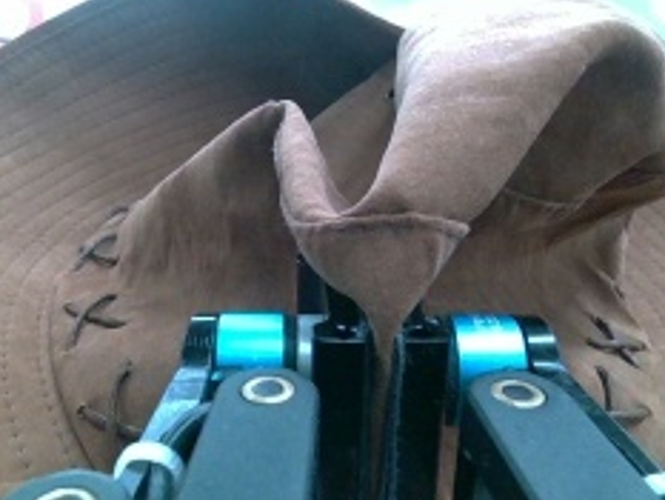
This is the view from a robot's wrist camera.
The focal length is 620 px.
**Question:** Can you tell how much farther the camera is from point column 292, row 358 than from point column 75, row 498?
**Answer:** 29 mm

**Question:** What's the camera depth reading for point column 429, row 350?
**Answer:** 88 mm

**Question:** depth from camera for point column 569, row 444
**Answer:** 68 mm

**Question:** For the log: distance between point column 75, row 498 and point column 429, row 350?
**Answer:** 50 mm

